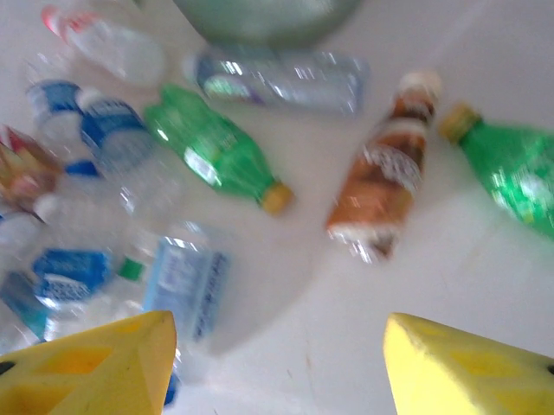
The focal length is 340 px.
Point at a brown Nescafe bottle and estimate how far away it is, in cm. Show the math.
Position in the image: (366, 220)
Edge pixels: (362, 150), (421, 176)
Size in the image = √((421 − 362)² + (176 − 150)²) = 64 px
Real size ≈ 4.9 cm
Distance = focal length × real size ÷ size in the image = 340 × 4.9 ÷ 64 = 26.0 cm
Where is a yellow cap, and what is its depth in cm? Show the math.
Position in the image: (454, 125)
Edge pixels: (448, 114), (466, 131)
Size in the image = √((466 − 448)² + (131 − 114)²) = 25 px
Real size ≈ 1.9 cm
Distance = focal length × real size ÷ size in the image = 340 × 1.9 ÷ 25 = 25.8 cm
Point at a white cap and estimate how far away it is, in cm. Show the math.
Position in the image: (189, 62)
Edge pixels: (188, 81), (190, 55)
Size in the image = √((190 − 188)² + (81 − 55)²) = 26 px
Real size ≈ 2.5 cm
Distance = focal length × real size ÷ size in the image = 340 × 2.5 ÷ 26 = 32.7 cm
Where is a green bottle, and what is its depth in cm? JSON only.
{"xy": [511, 159], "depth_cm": 23.4}
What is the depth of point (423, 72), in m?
0.289
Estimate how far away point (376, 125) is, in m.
0.317
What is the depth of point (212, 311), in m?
0.304
